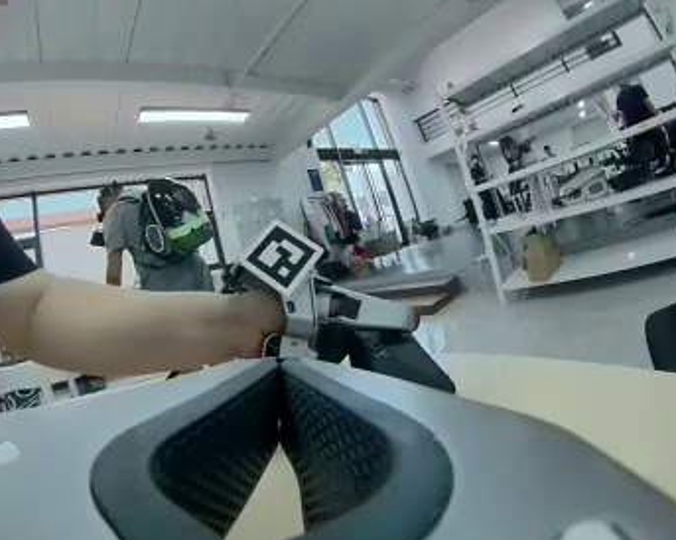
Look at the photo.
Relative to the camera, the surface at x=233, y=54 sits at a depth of 2.19 m.
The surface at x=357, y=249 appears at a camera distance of 5.47 m.
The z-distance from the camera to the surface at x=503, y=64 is 1.90 m.
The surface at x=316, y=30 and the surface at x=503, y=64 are 1.69 m apart.
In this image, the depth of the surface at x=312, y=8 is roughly 1.93 m.
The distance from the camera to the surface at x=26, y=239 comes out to 2.55 m.
